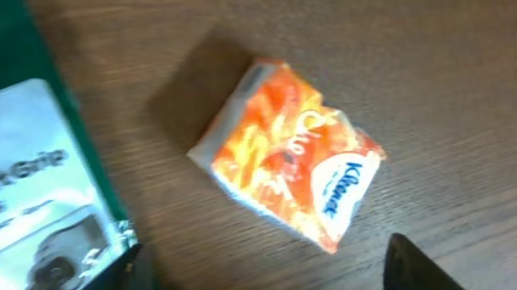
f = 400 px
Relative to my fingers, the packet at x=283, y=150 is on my right.
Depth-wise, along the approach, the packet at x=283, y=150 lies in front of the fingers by 2.5 in.
